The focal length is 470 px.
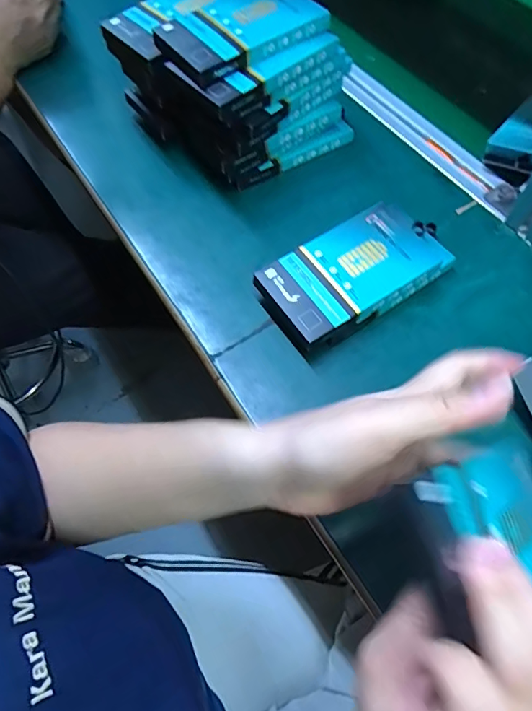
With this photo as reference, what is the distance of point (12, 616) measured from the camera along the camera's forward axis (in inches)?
7.97

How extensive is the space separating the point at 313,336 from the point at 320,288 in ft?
0.139

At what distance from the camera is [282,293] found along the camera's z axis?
372 mm

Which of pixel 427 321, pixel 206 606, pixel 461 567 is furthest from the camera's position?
pixel 206 606

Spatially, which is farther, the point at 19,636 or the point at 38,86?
the point at 38,86

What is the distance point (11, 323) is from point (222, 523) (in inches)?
19.82

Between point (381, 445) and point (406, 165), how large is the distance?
1.169ft

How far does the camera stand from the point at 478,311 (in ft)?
1.303

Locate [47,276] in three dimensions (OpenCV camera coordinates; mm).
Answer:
(-336, -122, 724)

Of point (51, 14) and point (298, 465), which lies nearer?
point (298, 465)

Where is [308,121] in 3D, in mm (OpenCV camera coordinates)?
(41, -224, 451)

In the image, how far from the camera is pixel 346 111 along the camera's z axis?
47.0 centimetres

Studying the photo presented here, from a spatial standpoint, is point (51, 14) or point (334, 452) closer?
point (334, 452)

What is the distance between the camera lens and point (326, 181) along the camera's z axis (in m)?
0.458

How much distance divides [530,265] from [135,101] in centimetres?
42.7

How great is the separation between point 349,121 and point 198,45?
0.166m

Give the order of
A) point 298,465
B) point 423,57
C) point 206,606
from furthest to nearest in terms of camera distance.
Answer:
1. point 423,57
2. point 206,606
3. point 298,465

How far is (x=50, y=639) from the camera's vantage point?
0.210 m

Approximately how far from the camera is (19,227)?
0.753 m

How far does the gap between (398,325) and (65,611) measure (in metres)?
0.301

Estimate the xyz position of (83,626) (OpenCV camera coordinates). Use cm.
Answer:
(-8.7, 13.0, 22.5)

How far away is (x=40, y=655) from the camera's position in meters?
0.203

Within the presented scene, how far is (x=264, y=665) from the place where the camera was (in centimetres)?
43.0
